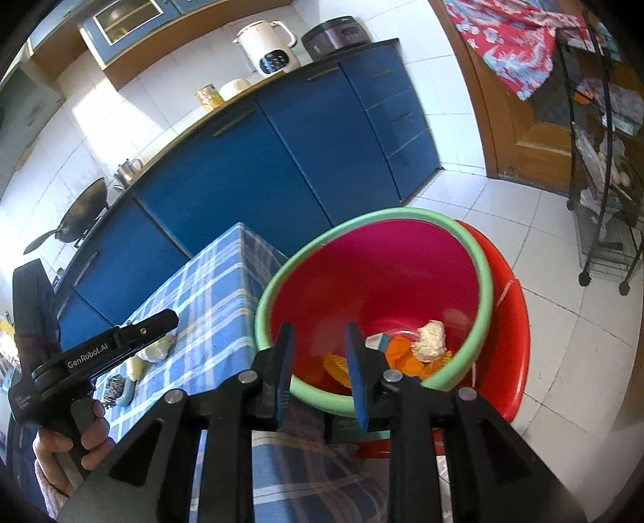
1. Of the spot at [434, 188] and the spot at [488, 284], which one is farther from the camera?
spot at [434, 188]
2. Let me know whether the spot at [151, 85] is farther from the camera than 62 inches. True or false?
false
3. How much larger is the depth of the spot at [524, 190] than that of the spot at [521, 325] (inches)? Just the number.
25.4
